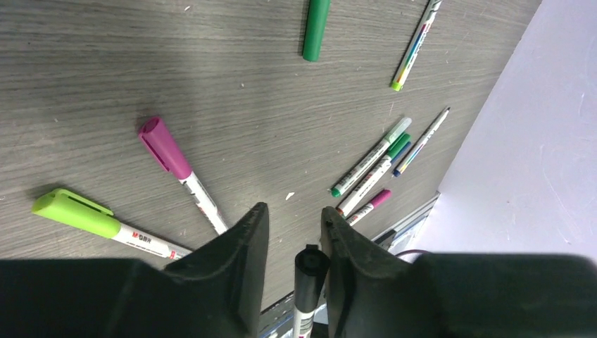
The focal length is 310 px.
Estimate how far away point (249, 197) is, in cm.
25.1
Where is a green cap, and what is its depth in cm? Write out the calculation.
Position in the image: (60, 205)
Edges: (73, 226), (82, 198)
Apparent size = sqrt((82 - 73)^2 + (226 - 198)^2) = 29 px
Physical size: about 1.4 cm
Depth = focal length * physical size / apparent size = 310 * 1.4 / 29 = 15.0 cm
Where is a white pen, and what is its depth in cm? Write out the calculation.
Position in the image: (376, 153)
Edges: (333, 196), (410, 119)
Apparent size = sqrt((410 - 333)^2 + (196 - 119)^2) = 109 px
Physical size: about 13.2 cm
Depth = focal length * physical size / apparent size = 310 * 13.2 / 109 = 37.5 cm
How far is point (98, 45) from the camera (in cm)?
12.7
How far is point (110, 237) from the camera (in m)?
0.170
